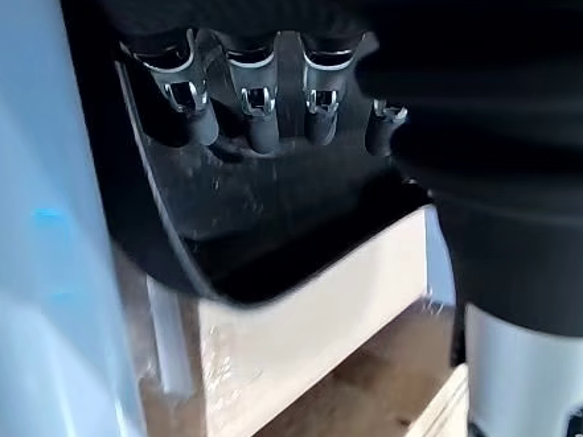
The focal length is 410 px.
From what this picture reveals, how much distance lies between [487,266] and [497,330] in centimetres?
1.1

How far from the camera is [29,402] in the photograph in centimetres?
7.7

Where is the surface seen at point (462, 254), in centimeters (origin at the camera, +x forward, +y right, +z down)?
(6.5, 2.6, 0.6)

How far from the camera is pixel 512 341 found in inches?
2.48

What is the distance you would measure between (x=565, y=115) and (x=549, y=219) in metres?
0.013

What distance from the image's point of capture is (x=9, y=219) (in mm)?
72

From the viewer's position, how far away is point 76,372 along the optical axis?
8.2cm

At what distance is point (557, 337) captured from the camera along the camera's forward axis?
61mm

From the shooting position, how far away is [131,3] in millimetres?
76

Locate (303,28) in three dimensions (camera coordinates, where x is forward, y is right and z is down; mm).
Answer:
(84, 2, -38)

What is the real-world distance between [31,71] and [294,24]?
0.049 metres

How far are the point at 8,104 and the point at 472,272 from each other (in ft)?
0.270

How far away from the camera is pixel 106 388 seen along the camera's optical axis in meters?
0.087

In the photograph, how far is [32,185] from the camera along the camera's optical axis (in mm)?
75

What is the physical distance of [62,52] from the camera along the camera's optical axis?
0.250 ft

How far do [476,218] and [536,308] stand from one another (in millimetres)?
15

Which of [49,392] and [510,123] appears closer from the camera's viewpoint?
[510,123]

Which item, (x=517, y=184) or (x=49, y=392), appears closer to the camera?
(x=517, y=184)

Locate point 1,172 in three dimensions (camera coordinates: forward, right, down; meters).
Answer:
(0.072, -0.050, -0.008)

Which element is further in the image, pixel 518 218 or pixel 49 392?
pixel 49 392

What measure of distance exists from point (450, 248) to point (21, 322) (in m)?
0.077
